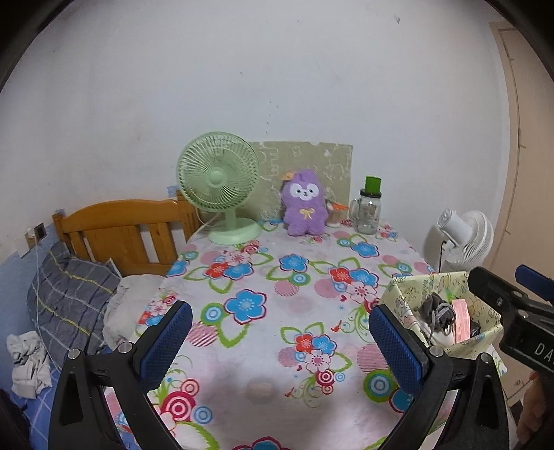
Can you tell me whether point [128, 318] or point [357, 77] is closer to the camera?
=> point [128, 318]
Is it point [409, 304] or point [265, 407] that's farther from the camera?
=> point [409, 304]
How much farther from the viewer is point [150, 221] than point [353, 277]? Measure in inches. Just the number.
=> 10
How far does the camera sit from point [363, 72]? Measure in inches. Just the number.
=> 21
